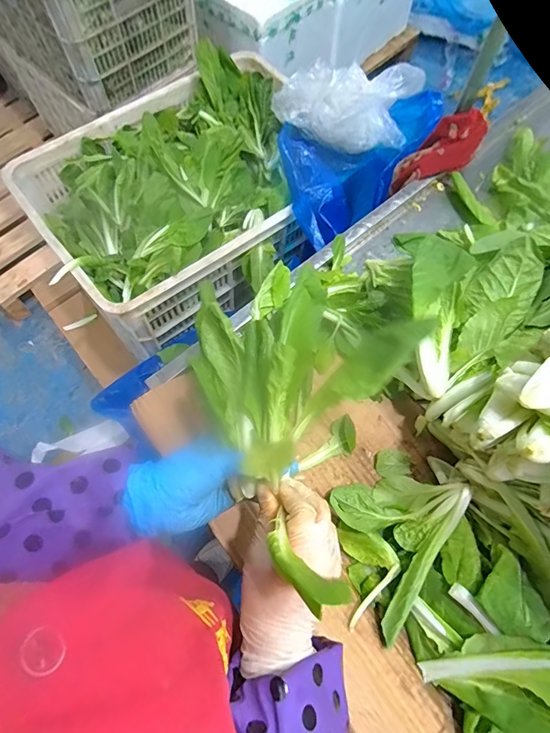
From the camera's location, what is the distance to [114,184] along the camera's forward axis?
73.4 centimetres

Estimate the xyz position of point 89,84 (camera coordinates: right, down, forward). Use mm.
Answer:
(-487, -738, 1049)

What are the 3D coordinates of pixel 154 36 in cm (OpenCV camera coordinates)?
(-32.2, -87.9, 107.7)

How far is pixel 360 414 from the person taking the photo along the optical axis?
1.537 ft

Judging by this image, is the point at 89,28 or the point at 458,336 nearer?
the point at 458,336

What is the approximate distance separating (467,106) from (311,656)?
649 mm

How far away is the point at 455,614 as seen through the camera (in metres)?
0.363

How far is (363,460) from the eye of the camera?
45.1 centimetres

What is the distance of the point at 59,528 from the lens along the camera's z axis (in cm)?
28.1

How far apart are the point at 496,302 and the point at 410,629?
0.345 metres

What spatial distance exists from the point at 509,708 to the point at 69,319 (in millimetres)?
1059

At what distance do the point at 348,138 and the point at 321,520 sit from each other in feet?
2.233

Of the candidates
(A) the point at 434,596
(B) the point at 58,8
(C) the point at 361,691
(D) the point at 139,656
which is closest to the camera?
(D) the point at 139,656

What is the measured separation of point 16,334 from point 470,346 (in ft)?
4.701

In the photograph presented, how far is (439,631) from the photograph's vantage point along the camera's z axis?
1.200 feet

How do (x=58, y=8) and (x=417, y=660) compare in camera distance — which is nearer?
(x=417, y=660)

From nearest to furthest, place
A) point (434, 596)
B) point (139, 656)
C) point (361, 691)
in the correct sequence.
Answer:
point (139, 656)
point (361, 691)
point (434, 596)

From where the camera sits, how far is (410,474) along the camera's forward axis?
0.442 meters

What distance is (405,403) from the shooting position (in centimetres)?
47.8

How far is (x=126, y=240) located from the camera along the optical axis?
74.7 cm

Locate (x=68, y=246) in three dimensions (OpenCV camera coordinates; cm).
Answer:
(-36.1, -20.8, 68.9)

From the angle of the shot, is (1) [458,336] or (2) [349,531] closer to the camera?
(2) [349,531]

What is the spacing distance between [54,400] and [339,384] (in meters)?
1.196
